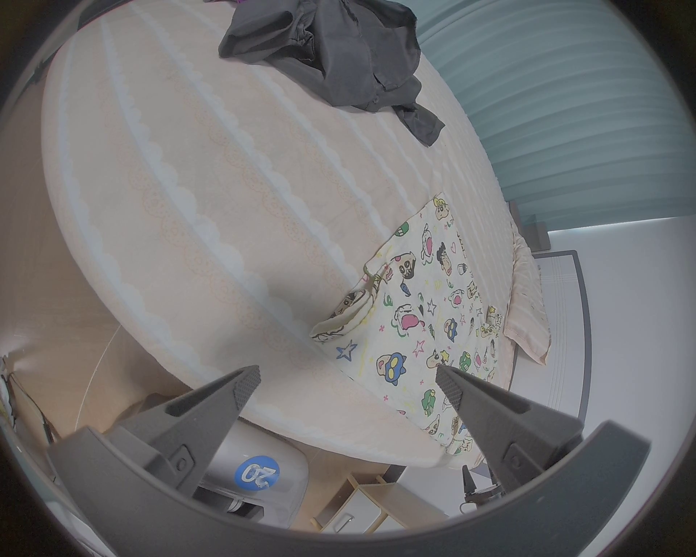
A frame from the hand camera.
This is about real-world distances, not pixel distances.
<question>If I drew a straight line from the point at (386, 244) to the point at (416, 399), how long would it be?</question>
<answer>8.8 inches</answer>
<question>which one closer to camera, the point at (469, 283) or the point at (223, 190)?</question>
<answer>the point at (223, 190)</answer>
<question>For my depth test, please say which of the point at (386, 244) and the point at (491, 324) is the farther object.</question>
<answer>the point at (491, 324)</answer>
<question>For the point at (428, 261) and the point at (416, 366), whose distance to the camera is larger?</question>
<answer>the point at (428, 261)</answer>
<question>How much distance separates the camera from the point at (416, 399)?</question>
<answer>9.3 inches</answer>
